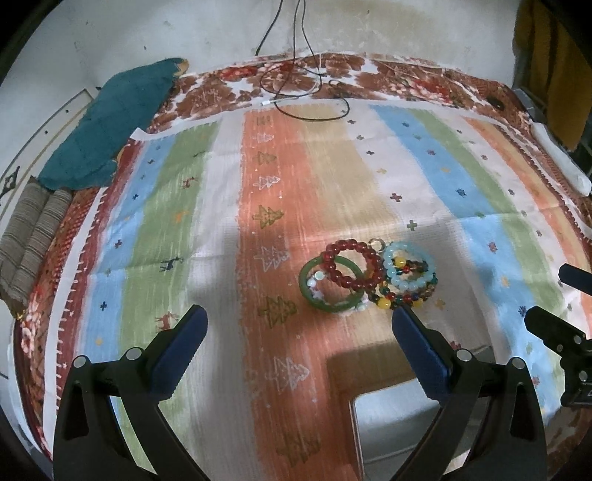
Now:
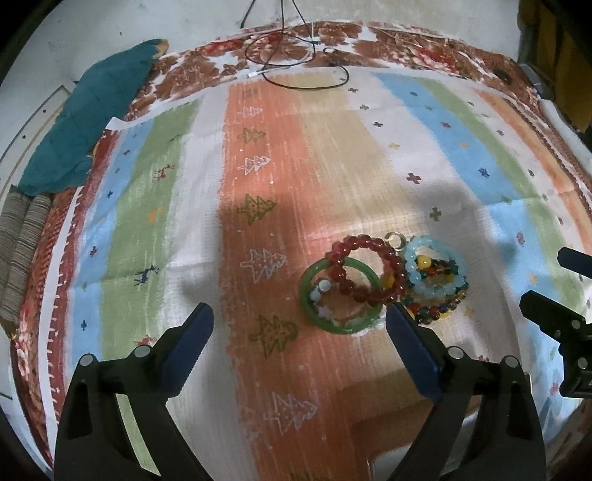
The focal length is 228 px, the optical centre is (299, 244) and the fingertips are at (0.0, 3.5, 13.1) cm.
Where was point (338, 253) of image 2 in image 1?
[331, 251]
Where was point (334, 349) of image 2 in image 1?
[325, 324]
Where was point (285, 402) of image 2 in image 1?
[283, 364]
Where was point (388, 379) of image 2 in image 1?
[369, 352]
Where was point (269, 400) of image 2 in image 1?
[270, 363]
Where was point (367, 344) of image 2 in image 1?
[351, 322]
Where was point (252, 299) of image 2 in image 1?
[262, 284]
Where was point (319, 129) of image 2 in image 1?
[320, 156]
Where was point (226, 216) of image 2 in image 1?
[243, 221]
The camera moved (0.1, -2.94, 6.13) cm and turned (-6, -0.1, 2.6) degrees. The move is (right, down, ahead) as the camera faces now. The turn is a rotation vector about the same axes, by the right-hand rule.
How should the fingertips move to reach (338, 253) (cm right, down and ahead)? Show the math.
Same point in image 1: (331, 251)
Lens distortion: small
With the camera's turn undone = (331, 251) rotated by (6, 0.1, -2.6) degrees = (331, 226)
Disparity in y = 226 − 253 = -27 px
Pixels from centre = 226 − 244 = -18 px
Depth = (focal length × move down − pixels from centre × move ahead) / disparity = (228 × (-2.94) − (-18) × 6.13) / (-27) = (-670.32 − (-110.34)) / (-27) = -559.98 / (-27) = 20.7 cm
Right of the camera = (x − centre x) × depth / focal length = (338 − 299) × 20.7 / 228 = 3.5 cm
Down from the camera = (y − centre y) × depth / focal length = (253 − 244) × 20.7 / 228 = 0.8 cm
Offset = (right, down, depth) − fingertips = (3.5, 0.8, 20.7) − (0.0, 3.5, 13.1) = (3.5, -2.7, 7.6) cm
Would the fingertips close on that exact spot? no
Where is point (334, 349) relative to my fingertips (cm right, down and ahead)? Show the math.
Same point in image 1: (325, 324)
Lens distortion: too large to triangulate
Estimated depth ≈ 17.3 cm
Right of the camera ≈ 2.9 cm
Down from the camera ≈ 8.8 cm
Offset = (right, down, depth) − fingertips = (2.9, 8.8, 17.3) − (0.0, 3.5, 13.1) = (2.9, 5.3, 4.2) cm
Would the fingertips close on that exact spot? no
